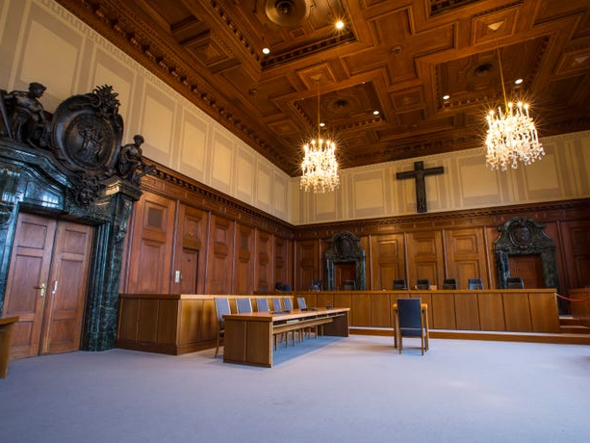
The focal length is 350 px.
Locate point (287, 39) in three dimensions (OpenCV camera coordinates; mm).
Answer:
(-161, -3647, 6901)

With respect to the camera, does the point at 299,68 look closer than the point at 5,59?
No

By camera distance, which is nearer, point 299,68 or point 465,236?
point 299,68

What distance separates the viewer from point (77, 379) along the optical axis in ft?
12.0

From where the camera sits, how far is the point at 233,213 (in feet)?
30.6

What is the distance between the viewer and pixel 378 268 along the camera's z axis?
448 inches

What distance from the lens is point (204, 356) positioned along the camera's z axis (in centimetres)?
523

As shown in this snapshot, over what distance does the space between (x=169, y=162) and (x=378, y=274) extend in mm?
7365

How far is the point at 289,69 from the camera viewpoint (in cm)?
761

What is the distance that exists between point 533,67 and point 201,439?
9.44m

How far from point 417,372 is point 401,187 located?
812cm

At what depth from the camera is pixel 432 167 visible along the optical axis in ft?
37.4

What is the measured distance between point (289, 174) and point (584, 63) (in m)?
8.47

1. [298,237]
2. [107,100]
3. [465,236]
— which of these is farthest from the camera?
[298,237]

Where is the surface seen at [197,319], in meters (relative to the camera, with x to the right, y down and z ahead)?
(-1.65, 1.65, 5.78)

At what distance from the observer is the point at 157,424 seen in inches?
98.7

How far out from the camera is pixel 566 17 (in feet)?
21.1

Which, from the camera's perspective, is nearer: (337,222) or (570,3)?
(570,3)

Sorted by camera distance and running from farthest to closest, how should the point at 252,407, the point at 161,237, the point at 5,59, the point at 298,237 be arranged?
the point at 298,237 > the point at 161,237 > the point at 5,59 > the point at 252,407

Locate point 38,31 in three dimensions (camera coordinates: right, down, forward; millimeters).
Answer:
(-3826, -2829, 4992)

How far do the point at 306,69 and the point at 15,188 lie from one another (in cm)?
584

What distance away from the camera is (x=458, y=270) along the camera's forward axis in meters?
10.5

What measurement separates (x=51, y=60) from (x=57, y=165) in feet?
5.63
